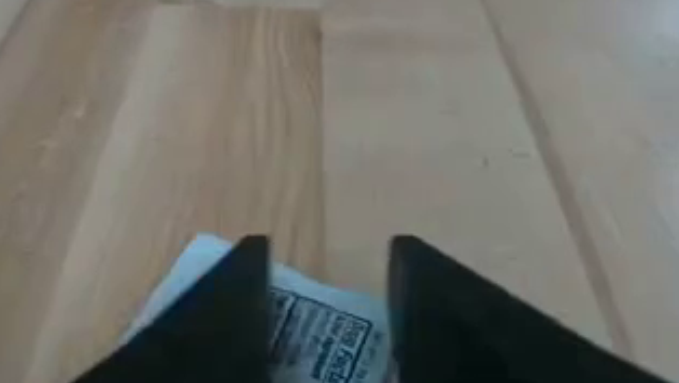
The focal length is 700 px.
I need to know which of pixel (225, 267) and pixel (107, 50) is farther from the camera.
Pixel (107, 50) is further away.
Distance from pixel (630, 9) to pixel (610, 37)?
Approximately 0.018 m.
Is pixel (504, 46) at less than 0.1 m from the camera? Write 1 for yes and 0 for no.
0
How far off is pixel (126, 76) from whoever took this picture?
The camera is 0.165 m from pixel (126, 76).
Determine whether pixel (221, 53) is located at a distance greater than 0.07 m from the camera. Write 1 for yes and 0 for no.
1
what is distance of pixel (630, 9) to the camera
Pixel (630, 9) sits about 0.200 m away.
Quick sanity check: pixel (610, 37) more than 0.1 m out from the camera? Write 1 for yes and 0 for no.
1
